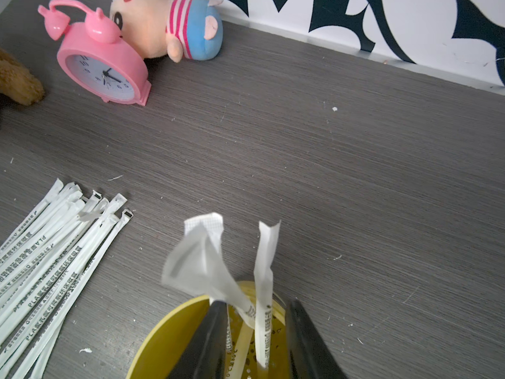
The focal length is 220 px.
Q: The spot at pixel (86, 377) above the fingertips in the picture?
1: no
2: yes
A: 1
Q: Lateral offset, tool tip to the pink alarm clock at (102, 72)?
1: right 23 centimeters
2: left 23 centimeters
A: 2
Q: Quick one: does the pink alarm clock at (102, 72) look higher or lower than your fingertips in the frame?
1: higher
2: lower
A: 1
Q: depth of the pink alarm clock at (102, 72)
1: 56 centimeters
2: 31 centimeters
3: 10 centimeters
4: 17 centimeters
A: 2
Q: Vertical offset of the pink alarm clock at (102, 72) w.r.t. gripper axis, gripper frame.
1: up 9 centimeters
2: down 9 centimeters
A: 1
